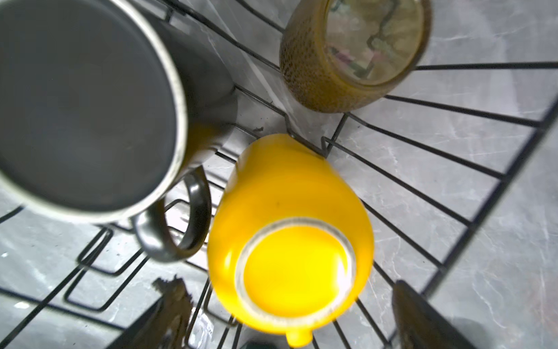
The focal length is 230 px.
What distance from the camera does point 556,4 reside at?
17.6 centimetres

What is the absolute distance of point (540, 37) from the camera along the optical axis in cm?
18.4

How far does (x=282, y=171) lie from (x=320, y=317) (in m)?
0.065

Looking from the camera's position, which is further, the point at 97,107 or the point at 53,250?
the point at 53,250

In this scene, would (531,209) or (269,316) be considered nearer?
(269,316)

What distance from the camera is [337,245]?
0.094m

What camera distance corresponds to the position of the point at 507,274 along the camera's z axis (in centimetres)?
25.5

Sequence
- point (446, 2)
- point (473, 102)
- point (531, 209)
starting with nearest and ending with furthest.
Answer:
point (446, 2) < point (473, 102) < point (531, 209)

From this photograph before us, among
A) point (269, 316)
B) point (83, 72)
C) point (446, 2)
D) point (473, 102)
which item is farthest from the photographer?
point (473, 102)

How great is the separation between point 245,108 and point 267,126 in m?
0.023

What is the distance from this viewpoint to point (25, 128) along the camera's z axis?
0.081 metres

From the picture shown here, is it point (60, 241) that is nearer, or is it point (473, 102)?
point (473, 102)

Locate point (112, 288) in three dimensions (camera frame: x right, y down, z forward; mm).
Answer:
(-171, 110, 250)

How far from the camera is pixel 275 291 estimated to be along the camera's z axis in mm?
101

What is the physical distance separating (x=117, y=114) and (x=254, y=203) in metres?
0.057

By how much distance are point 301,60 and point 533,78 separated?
0.239 metres

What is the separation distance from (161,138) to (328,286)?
87 mm

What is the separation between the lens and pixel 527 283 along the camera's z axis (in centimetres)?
26.0

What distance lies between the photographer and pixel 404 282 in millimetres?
84

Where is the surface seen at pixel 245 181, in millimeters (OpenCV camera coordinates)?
(-15, 3, 105)

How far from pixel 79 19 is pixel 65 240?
24.0 centimetres

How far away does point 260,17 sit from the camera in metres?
0.176

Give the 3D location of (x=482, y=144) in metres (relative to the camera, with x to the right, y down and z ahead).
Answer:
(0.197, -0.028, 0.210)
